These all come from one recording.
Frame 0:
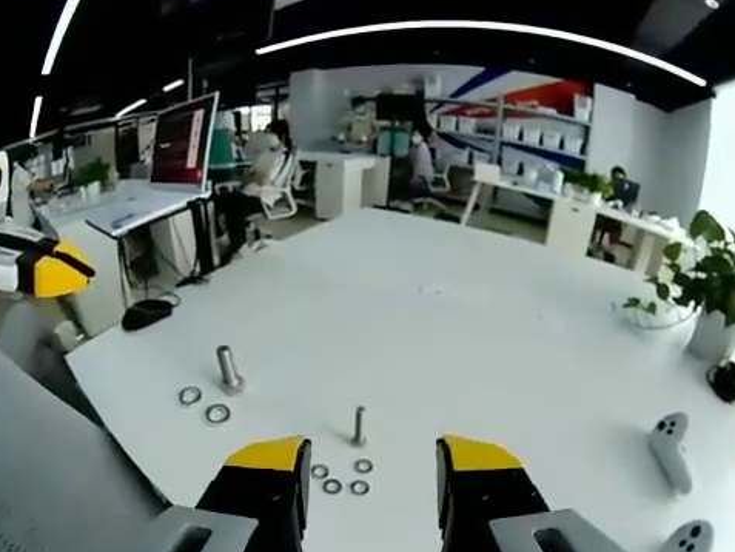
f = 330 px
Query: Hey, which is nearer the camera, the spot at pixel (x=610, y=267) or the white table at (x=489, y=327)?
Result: the white table at (x=489, y=327)
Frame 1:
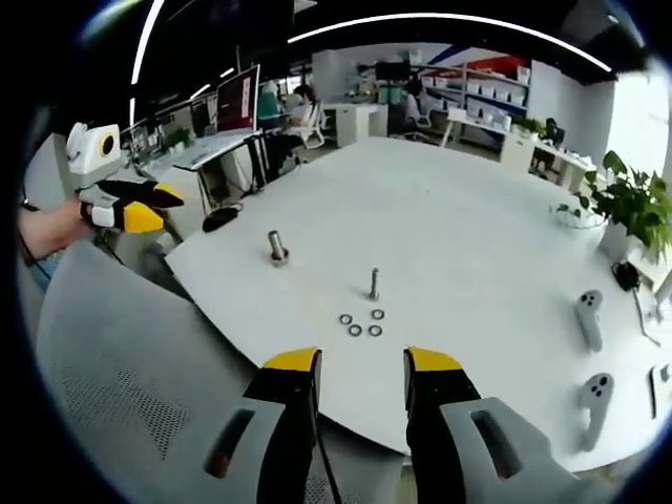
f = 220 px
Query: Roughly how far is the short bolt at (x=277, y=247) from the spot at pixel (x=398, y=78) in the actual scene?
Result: 440.3 centimetres
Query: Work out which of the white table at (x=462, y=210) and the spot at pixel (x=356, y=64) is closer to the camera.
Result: the white table at (x=462, y=210)
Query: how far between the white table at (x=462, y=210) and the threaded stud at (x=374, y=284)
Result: 35.9 centimetres
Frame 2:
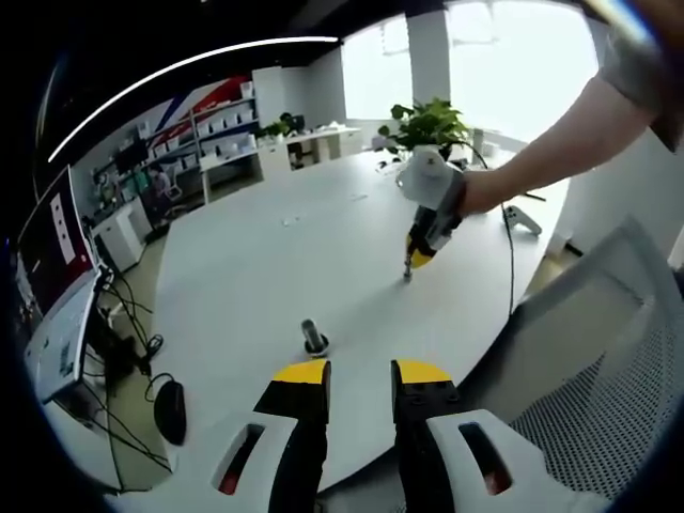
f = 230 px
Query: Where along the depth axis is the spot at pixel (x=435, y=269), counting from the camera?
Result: 43.2 centimetres
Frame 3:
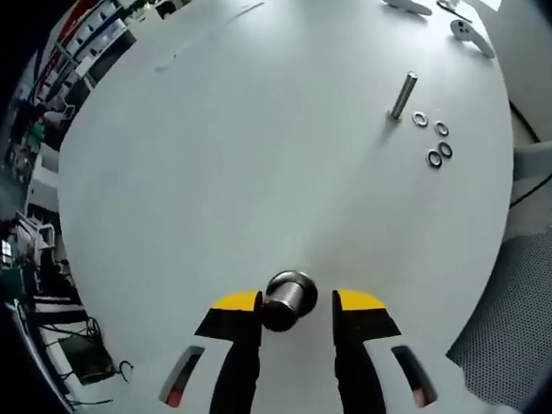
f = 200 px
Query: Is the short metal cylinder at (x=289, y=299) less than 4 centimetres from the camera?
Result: nope
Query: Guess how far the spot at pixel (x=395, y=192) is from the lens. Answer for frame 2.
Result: 76.1 centimetres
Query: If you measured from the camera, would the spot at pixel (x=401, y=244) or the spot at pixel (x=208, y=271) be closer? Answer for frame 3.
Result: the spot at pixel (x=401, y=244)
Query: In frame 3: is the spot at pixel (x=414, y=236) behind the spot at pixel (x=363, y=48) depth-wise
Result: nope
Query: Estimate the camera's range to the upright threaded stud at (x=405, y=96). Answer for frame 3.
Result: 12.3 centimetres
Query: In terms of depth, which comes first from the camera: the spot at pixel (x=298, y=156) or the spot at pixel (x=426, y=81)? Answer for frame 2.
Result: the spot at pixel (x=426, y=81)
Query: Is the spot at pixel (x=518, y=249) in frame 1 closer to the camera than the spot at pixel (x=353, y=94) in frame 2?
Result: yep
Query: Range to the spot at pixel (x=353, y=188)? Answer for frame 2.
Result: 82.1 centimetres
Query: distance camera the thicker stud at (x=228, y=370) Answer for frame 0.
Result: 36.5 centimetres
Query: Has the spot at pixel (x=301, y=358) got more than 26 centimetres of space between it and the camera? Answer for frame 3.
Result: nope
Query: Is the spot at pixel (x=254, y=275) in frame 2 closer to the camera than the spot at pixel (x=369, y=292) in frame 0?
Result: yep
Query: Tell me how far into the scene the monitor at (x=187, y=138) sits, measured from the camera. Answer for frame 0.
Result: 68.7 centimetres
